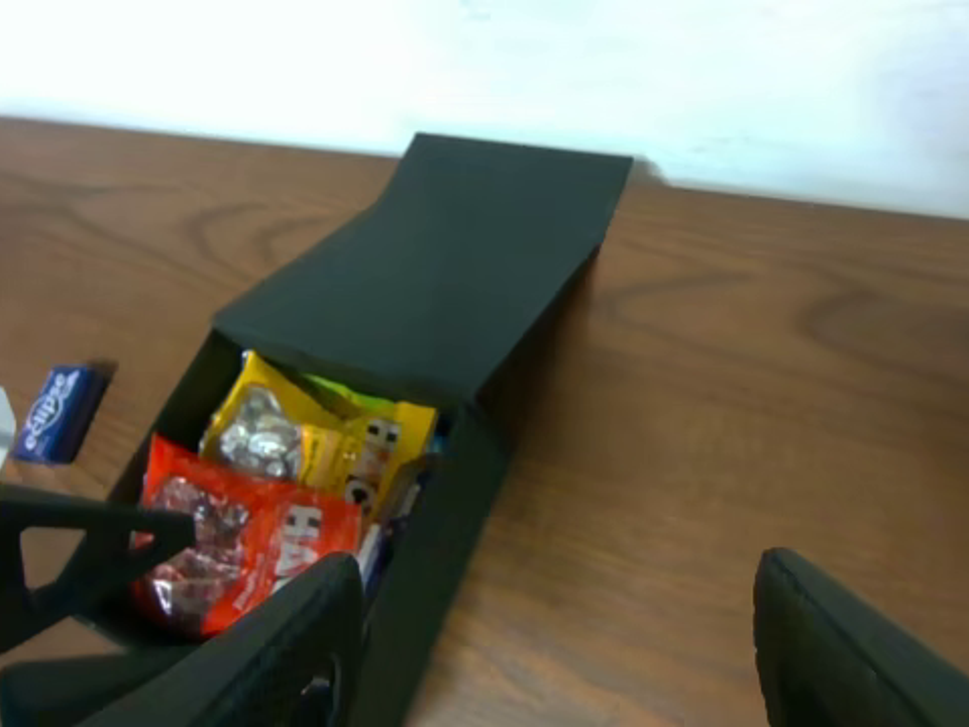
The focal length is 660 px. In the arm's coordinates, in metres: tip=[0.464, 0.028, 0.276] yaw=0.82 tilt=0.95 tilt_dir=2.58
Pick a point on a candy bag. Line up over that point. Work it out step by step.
Candy bag: at (269, 524)
Going straight down, the gripper lands at: (688, 686)
Error right in the image ≈ -0.210 m
Error up in the image ≈ 0.075 m
Image right, in the arm's axes = (cos(yaw), sin(yaw)) = (cos(0.82), sin(0.82)) = (0.682, 0.731)
Image up, in the arm's axes = (-sin(yaw), cos(yaw)) = (-0.731, 0.682)
Move = error right · image right + error up · image up = -0.210 · (0.682, 0.731) + 0.075 · (-0.731, 0.682) = (-0.198, -0.102) m
Goal = tip + move = (0.464, 0.028) + (-0.198, -0.102) = (0.266, -0.074) m
Distance to move = √((-0.198)² + (-0.102)²) = 0.223 m
Lined up before the move (within 0.02 m)? 0.223 ≥ 0.02, so no
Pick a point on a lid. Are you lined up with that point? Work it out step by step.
Lid: at (400, 312)
Going straight down, the gripper lands at: (688, 686)
Error right in the image ≈ -0.156 m
Error up in the image ≈ 0.211 m
Image right, in the arm's axes = (cos(yaw), sin(yaw)) = (cos(0.82), sin(0.82)) = (0.682, 0.731)
Image up, in the arm's axes = (-sin(yaw), cos(yaw)) = (-0.731, 0.682)
Move = error right · image right + error up · image up = -0.156 · (0.682, 0.731) + 0.211 · (-0.731, 0.682) = (-0.261, 0.030) m
Goal = tip + move = (0.464, 0.028) + (-0.261, 0.030) = (0.203, 0.058) m
Distance to move = √((-0.261)² + 0.030²) = 0.263 m
Lined up (within 0.02 m)? 0.263 ≥ 0.02, so no
